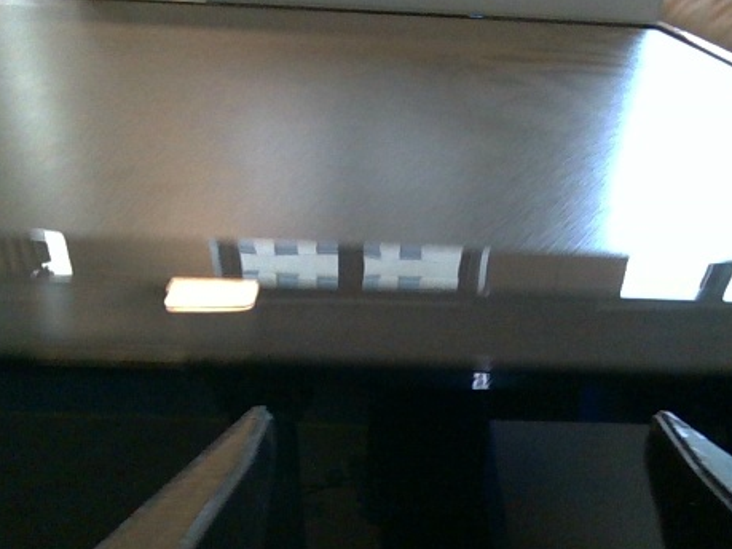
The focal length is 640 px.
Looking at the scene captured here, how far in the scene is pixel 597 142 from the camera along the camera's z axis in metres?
0.32

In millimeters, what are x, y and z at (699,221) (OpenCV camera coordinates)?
(129, -21, 241)

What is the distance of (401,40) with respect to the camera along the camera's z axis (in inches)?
21.06

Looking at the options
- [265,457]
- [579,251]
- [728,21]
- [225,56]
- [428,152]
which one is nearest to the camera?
[265,457]

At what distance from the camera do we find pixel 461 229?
0.23m

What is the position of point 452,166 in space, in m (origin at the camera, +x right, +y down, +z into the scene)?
(0.039, -0.048, 0.288)

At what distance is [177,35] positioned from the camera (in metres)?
0.52

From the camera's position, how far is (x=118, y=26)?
542mm

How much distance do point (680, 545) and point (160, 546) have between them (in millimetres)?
69

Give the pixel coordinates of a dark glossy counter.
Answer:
[364, 144]

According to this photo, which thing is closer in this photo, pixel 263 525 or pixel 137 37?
pixel 263 525

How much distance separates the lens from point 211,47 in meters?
0.50

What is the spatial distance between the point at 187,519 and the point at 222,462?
1.1cm

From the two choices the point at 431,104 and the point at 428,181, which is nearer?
the point at 428,181

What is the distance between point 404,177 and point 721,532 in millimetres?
213

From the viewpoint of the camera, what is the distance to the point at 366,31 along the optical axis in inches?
21.94

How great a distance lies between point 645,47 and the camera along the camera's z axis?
0.55 m
